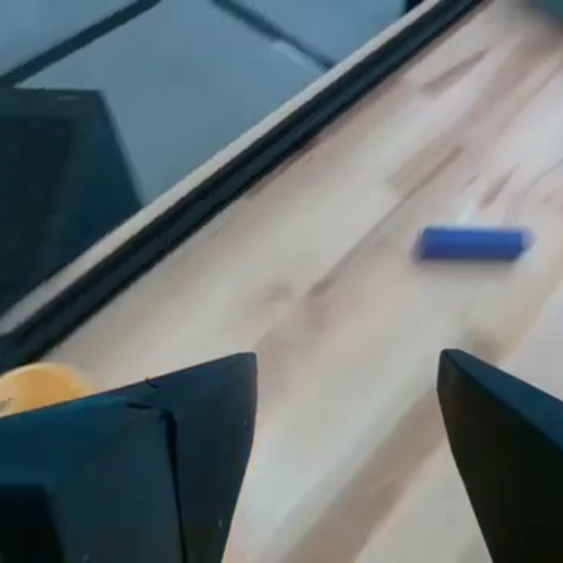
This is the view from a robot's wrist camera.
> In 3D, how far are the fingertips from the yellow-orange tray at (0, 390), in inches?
About 9.0 in.
